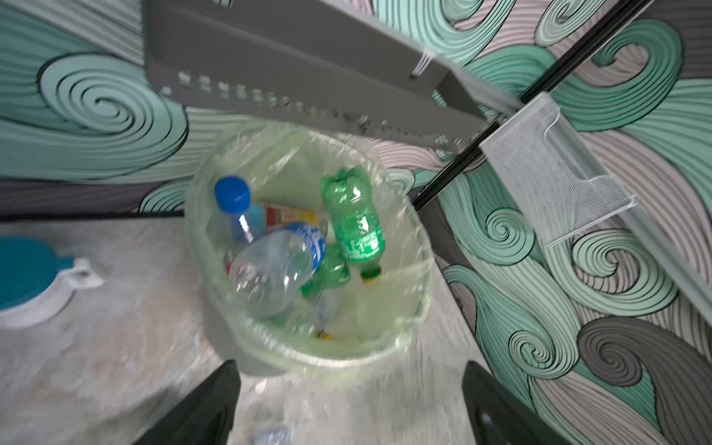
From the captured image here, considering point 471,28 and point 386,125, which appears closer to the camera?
point 386,125

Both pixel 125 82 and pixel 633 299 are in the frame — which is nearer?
pixel 125 82

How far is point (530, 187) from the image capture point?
1.815 ft

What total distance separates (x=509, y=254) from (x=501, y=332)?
209 mm

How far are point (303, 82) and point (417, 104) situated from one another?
5.17 inches

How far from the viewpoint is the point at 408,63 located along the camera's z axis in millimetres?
373

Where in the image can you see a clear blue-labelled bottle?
(277, 266)

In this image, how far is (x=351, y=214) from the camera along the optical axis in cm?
30.9

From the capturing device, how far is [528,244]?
2.085ft

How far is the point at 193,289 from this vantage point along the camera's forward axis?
1.386 feet

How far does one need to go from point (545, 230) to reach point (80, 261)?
794 millimetres

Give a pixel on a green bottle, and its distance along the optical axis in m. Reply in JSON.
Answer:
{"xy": [356, 219], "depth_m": 0.309}

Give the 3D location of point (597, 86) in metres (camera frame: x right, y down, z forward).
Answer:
(0.509, -0.274, 0.516)

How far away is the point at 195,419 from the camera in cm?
6.6

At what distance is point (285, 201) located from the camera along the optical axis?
0.386 m

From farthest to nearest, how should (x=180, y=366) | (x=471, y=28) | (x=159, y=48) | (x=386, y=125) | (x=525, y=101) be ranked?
1. (x=525, y=101)
2. (x=471, y=28)
3. (x=180, y=366)
4. (x=386, y=125)
5. (x=159, y=48)

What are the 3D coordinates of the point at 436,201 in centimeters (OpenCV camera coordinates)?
(28.6, -8.2, 83.6)

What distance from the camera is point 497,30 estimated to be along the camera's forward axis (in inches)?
16.89

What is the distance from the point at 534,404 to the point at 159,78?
934 millimetres
